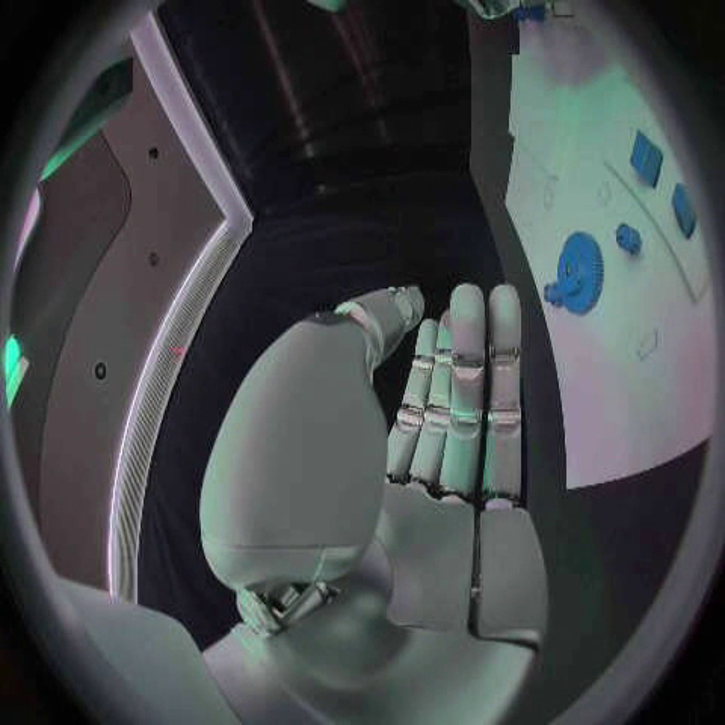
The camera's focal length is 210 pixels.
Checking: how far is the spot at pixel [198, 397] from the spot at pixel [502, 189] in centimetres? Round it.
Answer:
135
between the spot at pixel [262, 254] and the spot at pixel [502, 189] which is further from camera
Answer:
spot at pixel [262, 254]
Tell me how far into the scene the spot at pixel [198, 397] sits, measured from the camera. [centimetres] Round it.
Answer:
86
